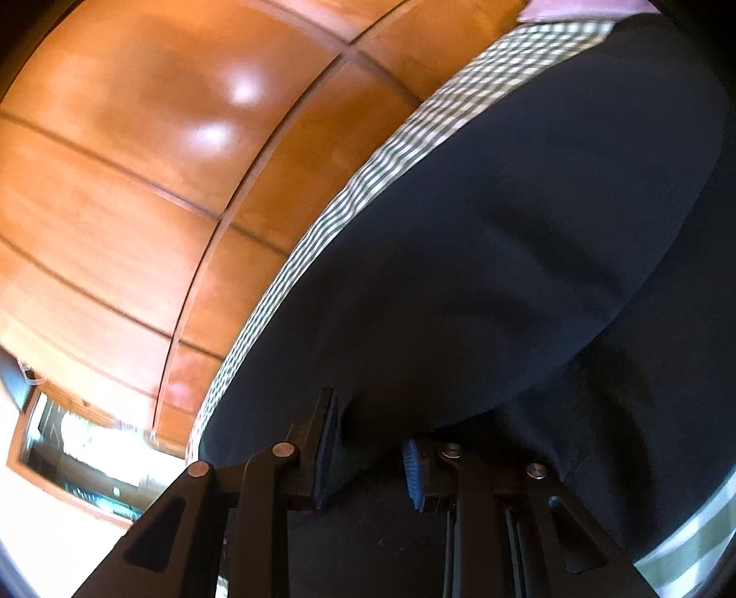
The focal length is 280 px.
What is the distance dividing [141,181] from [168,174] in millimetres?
64

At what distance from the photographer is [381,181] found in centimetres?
30.4

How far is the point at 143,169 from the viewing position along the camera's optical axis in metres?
0.33

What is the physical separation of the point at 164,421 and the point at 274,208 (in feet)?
3.28

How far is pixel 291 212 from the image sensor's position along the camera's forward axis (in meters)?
0.47

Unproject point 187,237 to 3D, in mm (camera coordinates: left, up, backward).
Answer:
(341, 157, -453)

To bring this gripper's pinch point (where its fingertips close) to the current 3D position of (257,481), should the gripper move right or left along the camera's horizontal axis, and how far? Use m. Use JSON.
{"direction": "left", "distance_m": 0.029}

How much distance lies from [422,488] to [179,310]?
2.222 ft

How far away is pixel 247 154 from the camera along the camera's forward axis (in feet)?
1.24

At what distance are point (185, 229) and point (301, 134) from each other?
27.9 centimetres

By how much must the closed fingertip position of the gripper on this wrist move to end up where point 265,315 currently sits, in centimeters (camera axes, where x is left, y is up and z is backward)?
(18.4, 4.3, -36.8)

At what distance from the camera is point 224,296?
564 mm

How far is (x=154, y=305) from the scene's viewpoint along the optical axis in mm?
540

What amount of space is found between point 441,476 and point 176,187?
1.795ft

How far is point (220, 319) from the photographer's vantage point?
1.985 ft

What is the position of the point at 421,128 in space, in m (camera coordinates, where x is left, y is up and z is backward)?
(-0.068, 0.235, -0.288)

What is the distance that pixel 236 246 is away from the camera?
1.609 feet

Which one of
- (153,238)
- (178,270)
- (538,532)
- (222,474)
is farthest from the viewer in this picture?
(178,270)

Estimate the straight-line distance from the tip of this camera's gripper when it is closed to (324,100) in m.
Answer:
0.43

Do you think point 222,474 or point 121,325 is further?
point 121,325

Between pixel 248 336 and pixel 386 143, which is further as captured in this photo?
pixel 248 336

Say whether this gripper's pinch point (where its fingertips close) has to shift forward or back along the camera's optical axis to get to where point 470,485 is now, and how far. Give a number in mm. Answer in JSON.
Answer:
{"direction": "back", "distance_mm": 69}

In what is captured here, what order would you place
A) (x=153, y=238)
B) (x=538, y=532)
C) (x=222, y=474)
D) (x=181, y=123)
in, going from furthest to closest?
1. (x=153, y=238)
2. (x=181, y=123)
3. (x=222, y=474)
4. (x=538, y=532)

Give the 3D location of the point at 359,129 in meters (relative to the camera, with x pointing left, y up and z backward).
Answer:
(0.009, 0.304, -0.383)

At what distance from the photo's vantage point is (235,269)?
0.52 metres

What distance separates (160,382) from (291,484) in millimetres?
943

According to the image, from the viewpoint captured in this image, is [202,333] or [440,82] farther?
[202,333]
